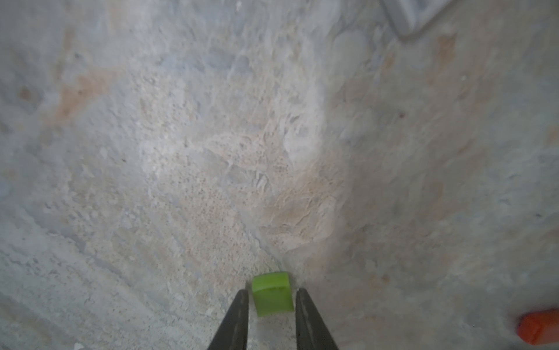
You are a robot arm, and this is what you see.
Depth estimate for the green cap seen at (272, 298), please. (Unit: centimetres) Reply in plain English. Relative to the camera, the green cap seen at (272, 298) sits at a depth of 9 centimetres.
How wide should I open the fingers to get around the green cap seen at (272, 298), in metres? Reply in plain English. For the green cap seen at (272, 298), the width is 0.02 metres.
